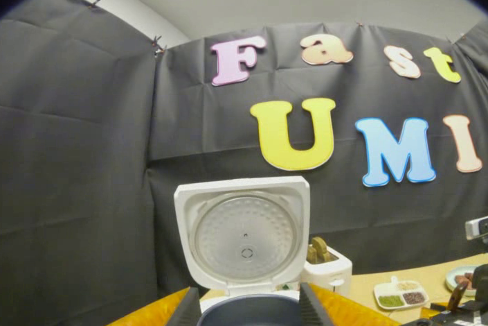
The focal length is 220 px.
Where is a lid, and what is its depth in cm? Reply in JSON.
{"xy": [244, 216], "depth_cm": 42.7}
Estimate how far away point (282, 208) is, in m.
0.424
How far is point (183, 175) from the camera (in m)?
0.989
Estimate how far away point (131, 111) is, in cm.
90.9
